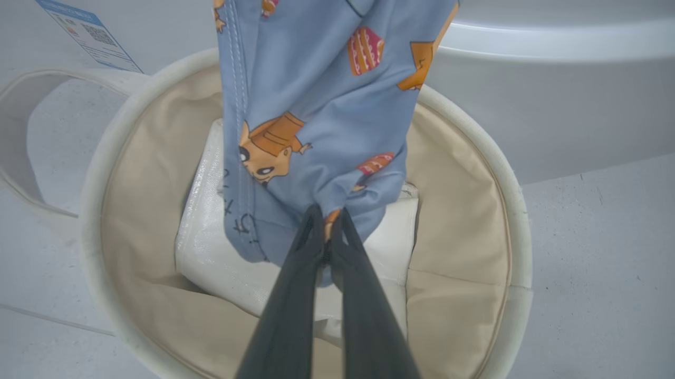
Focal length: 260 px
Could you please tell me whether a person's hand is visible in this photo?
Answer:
No, there is no person's hand in view.
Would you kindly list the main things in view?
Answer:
Gripper, printed blue fabric, fabric-lined basket, white item inside, label with a code
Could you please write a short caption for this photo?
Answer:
A dark gripper holds a piece of blue cartoon-print fabric over a cream-lined basket.
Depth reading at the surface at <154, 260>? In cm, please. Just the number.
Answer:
20.8
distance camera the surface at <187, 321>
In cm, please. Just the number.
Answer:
18.8
